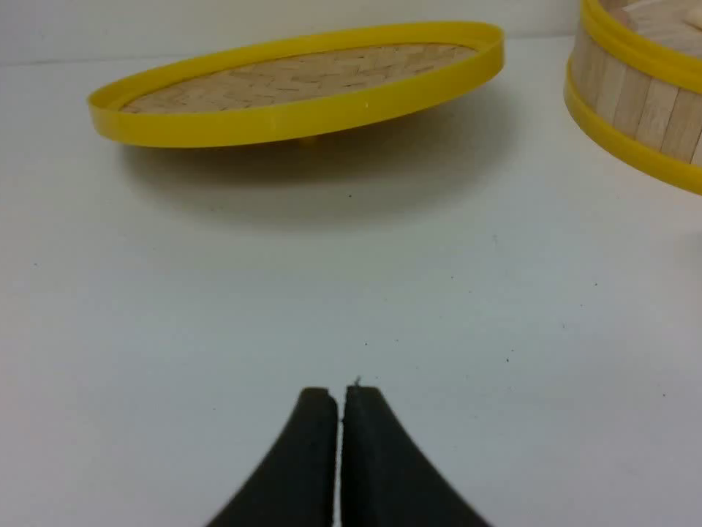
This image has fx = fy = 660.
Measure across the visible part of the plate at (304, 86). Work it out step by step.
Actual size ≈ 23.3 cm
Opposite edges: (93, 123), (503, 52)
Size in pixels = √((503 - 93)² + (123 - 52)²) = 416 px
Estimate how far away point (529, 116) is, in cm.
46.8
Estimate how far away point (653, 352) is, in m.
0.30
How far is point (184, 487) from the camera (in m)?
0.26
